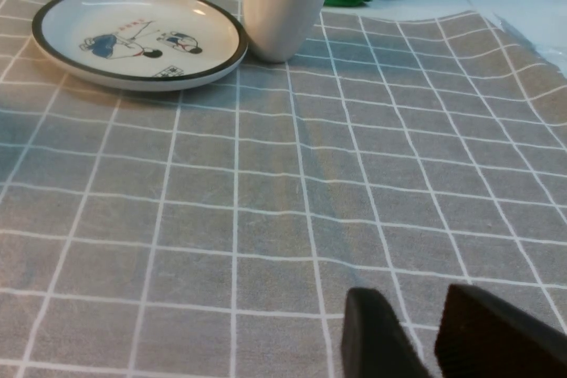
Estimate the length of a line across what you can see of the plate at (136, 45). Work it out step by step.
True span ≈ 18.1 cm
Opposite edges: (38, 45), (247, 45)
Span in the image = 247 − 38 = 209 px
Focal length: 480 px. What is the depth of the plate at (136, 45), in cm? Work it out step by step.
Distance from the camera = focal length × true span / span in the image = 480 × 18.1 / 209 = 41.6 cm
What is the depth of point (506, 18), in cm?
61.6
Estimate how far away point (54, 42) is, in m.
0.414
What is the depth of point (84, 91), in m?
0.393
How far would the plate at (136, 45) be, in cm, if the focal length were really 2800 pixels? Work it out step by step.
Distance from the camera = focal length × true span / span in the image = 2800 × 18.1 / 209 = 242.5 cm
